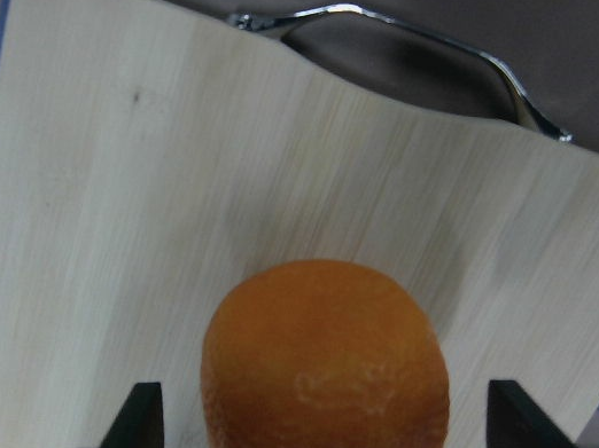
### Estimate the left/right move needed to align the gripper with the metal handle near (345, 8). I need it in cm. Use a full sentence.
The horizontal offset in the image from the tool tip to the metal handle near (345, 8) is 0.7 cm to the right.

### In the end effector frame, what up/down move lines me up with the metal handle near (345, 8)? I need it in cm. Use a full sentence.
On the wrist cam picture, the metal handle near (345, 8) is away from where the fingers aim, vertically, by 11.6 cm up.

